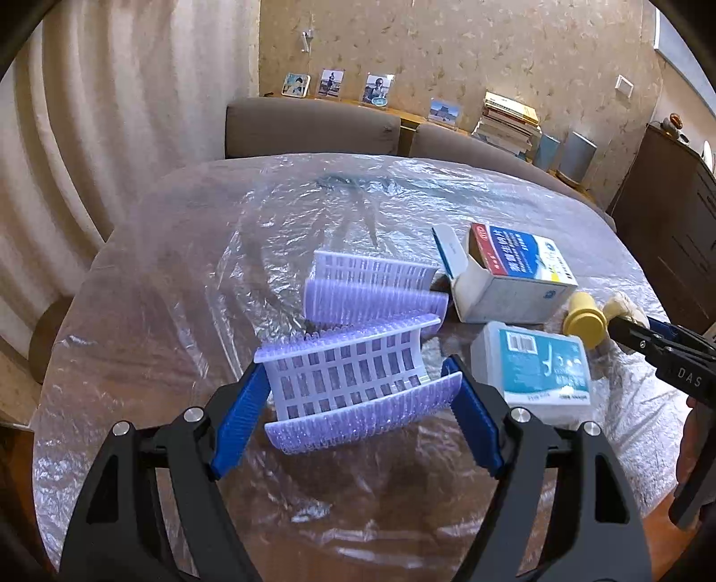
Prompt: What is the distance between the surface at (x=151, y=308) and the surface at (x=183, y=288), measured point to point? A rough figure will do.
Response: 28 mm

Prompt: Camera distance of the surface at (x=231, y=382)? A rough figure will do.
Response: 130 mm

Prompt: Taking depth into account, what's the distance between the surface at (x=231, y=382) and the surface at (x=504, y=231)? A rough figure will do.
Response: 190 mm

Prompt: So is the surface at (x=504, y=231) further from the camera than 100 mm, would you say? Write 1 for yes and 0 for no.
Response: 1

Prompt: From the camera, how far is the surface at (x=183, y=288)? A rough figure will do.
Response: 164 mm

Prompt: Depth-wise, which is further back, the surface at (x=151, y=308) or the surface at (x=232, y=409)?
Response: the surface at (x=151, y=308)

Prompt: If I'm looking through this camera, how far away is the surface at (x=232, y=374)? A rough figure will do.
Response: 133 mm

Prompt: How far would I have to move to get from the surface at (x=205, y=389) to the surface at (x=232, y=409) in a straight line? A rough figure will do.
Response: 68 mm

